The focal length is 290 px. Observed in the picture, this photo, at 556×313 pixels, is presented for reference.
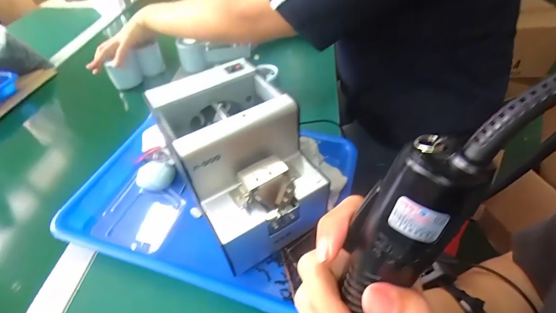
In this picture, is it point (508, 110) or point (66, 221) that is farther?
point (66, 221)

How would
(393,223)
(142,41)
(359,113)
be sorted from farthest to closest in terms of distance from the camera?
(359,113), (142,41), (393,223)

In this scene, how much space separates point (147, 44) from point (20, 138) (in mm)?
394

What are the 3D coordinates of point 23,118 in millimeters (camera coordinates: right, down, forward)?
(-573, -85, 648)

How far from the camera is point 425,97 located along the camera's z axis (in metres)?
0.575

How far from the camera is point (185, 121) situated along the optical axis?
12.79 inches

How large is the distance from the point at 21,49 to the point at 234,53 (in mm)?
475

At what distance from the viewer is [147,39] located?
1.824 feet

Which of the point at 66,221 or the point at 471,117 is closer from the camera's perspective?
the point at 66,221

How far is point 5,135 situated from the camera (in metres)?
0.640

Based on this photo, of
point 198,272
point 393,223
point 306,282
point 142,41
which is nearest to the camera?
point 393,223

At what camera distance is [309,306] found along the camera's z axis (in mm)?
184

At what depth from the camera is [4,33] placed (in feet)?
1.961

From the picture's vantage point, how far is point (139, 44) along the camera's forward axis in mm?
549

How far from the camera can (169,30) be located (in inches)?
20.58

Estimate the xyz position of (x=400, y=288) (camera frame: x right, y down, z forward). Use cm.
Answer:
(6.2, 6.7, 14.6)

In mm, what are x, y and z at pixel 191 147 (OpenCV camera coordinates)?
(-74, -7, 245)

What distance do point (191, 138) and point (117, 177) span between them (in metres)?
0.207

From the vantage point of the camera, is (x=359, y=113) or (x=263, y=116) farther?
(x=359, y=113)

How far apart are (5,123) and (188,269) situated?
62.2cm

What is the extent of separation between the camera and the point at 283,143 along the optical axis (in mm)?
305

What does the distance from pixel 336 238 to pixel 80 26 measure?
1.190 meters

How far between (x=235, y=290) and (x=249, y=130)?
160 millimetres
